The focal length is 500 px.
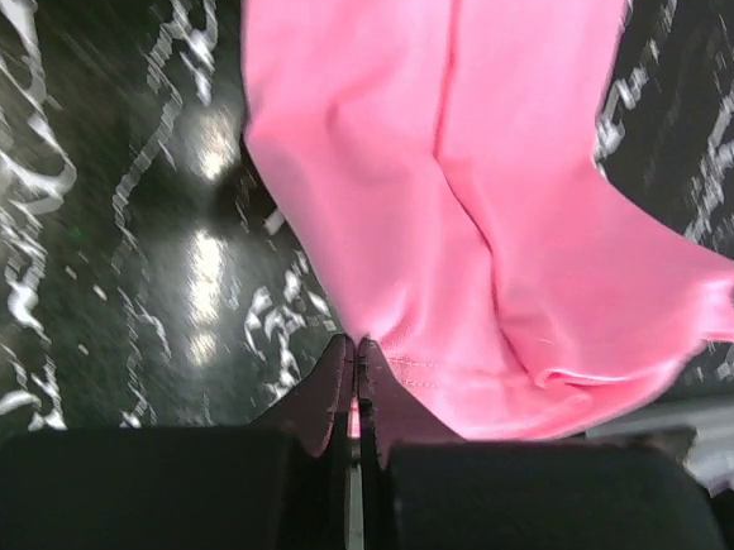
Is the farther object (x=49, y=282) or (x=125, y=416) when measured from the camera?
(x=125, y=416)

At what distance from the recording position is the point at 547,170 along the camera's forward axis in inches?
11.87

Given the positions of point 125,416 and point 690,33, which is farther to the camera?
point 690,33

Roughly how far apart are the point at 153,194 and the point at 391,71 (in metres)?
0.127

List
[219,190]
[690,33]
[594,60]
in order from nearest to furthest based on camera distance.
[219,190] → [594,60] → [690,33]

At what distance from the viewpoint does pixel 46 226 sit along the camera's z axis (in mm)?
211

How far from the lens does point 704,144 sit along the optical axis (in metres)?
0.377

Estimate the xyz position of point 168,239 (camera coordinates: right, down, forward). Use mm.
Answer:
(-94, -17, 234)

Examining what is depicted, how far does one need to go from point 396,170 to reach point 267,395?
14.7 cm

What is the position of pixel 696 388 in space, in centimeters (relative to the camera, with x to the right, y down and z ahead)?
(33.6, 11.6, 49.7)

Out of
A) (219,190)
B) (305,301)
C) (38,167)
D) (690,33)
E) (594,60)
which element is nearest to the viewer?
(38,167)

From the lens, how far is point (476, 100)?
0.890ft

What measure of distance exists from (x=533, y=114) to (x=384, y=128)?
102 millimetres

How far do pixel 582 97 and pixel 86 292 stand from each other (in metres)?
0.299

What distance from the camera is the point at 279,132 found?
22.8 centimetres

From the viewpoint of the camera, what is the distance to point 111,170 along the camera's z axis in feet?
0.705

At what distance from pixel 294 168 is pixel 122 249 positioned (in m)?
0.089

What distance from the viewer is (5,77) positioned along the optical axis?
0.623 ft

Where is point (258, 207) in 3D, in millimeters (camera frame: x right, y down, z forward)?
(-54, -33, 248)

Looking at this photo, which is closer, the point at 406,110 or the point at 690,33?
the point at 406,110

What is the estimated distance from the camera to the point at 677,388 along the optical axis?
48.2 centimetres

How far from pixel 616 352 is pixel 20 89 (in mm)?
266

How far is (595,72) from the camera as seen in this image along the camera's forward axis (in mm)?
306
